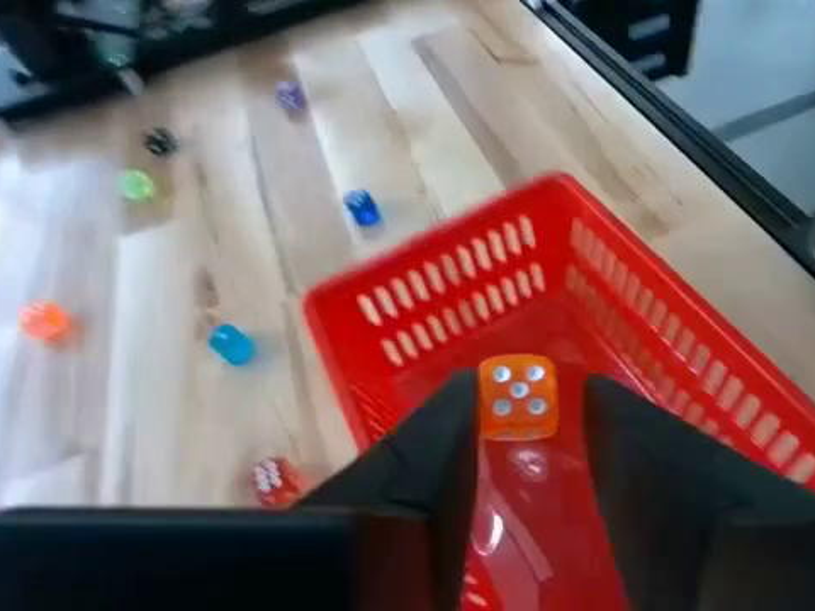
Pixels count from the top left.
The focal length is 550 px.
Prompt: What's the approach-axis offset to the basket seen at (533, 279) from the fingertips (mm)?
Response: ~136 millimetres.

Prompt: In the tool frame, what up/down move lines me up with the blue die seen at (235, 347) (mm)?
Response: Down 48 millimetres.

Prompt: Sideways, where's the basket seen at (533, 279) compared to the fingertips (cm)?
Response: Right 1.2 centimetres.

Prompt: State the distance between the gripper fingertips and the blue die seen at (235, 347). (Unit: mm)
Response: ~191 millimetres.

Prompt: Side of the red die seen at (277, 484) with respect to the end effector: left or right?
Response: Left.

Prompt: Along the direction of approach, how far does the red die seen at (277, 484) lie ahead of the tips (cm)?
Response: ~7.5 centimetres.

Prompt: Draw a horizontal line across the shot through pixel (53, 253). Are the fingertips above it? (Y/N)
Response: N.

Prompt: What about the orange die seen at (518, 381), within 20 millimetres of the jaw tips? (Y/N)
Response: Y.

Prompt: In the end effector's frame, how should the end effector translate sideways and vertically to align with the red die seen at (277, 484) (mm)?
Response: Left 88 millimetres, down 77 millimetres.

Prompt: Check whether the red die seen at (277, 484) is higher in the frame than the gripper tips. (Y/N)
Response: N.

